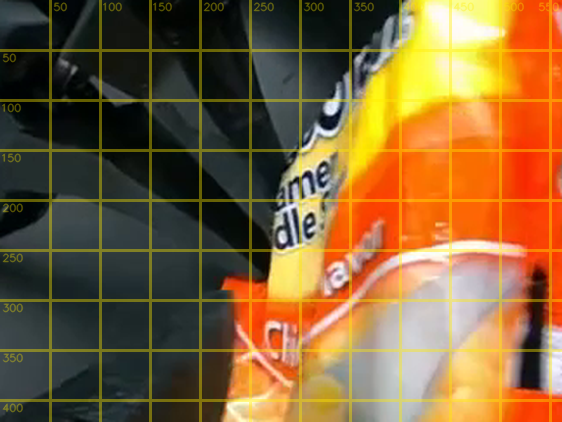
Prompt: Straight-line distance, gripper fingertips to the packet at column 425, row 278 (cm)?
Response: 2.9

